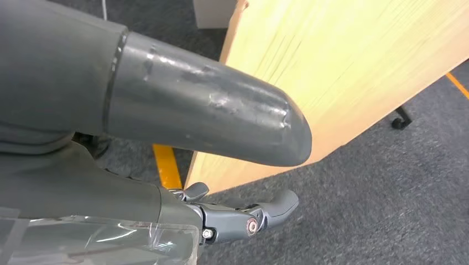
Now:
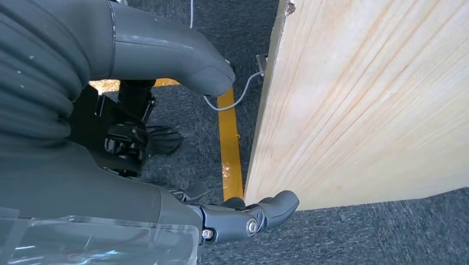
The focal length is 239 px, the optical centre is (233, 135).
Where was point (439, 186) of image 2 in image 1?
[326, 147]
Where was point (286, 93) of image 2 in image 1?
[233, 61]
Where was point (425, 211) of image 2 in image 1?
[320, 170]
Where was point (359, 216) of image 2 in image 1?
[278, 183]
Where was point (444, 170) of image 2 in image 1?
[327, 130]
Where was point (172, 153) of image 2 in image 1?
[101, 155]
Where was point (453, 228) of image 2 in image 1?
[338, 178]
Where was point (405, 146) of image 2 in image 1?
[303, 108]
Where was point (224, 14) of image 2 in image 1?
[136, 17]
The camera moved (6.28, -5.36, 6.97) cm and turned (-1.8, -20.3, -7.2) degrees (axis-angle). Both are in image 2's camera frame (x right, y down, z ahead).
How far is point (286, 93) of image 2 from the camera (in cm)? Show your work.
Same point in image 1: (233, 61)
Lens distortion: small
Without the rotation = (233, 61) rotated by (1.8, 20.3, 7.2) degrees = (333, 53)
Disparity in x = 333 - 286 = 47 px
Pixels from centre = 333 - 233 = 100 px
Depth = (focal length × move right - pixels from centre × move ahead) / disparity = (239 × 6.28 - 100 × 6.97) / 47 = (1500.92 - 697) / 47 = 803.92 / 47 = 17.1 cm
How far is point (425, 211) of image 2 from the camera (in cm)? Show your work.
Same point in image 1: (320, 170)
Lens distortion: small
Without the rotation = (320, 170) rotated by (1.8, 20.3, 7.2) degrees = (428, 188)
Disparity in y = 188 - 211 = -23 px
Pixels from centre = 188 - 135 = 53 px
Depth = (focal length × move down - pixels from centre × move ahead) / disparity = (239 × (-5.36) - 53 × 6.97) / (-23) = (-1281.04 - 369.41) / (-23) = -1650.45 / (-23) = 71.8 cm
